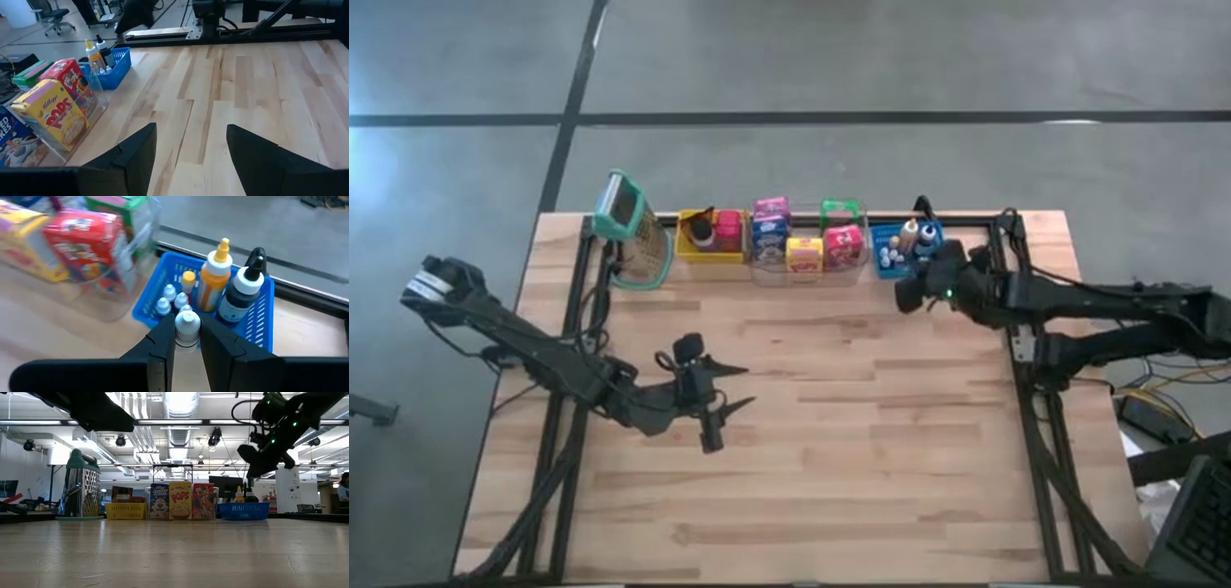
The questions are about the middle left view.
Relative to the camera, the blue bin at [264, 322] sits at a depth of 21.0 cm.
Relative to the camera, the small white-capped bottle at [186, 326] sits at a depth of 9.4 cm.
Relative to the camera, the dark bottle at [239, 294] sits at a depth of 19.7 cm.
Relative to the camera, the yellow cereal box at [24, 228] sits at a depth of 17.8 cm.
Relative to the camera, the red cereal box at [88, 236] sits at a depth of 17.8 cm.
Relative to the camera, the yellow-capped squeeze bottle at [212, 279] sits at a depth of 20.4 cm.
